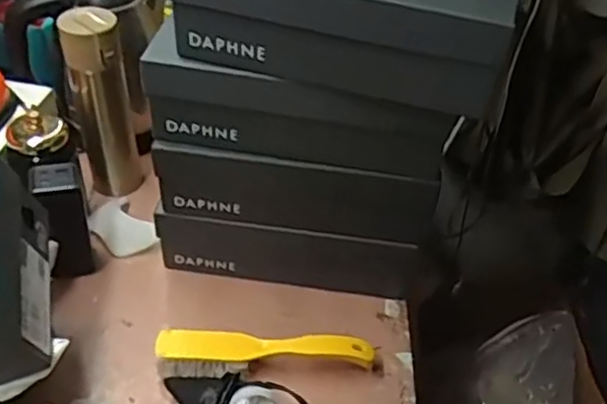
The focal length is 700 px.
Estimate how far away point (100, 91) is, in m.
0.839
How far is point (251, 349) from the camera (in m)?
0.727
